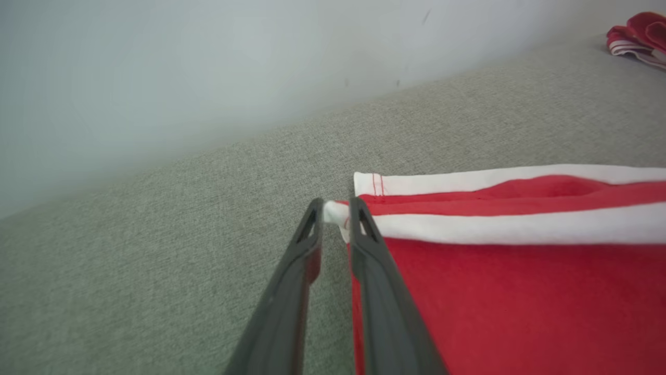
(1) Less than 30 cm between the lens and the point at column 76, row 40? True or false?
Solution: true
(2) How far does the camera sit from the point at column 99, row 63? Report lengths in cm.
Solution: 20.2
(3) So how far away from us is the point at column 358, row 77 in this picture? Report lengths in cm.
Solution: 32.8
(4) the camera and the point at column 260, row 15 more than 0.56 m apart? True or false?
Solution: false
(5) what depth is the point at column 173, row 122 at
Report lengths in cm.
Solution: 26.4
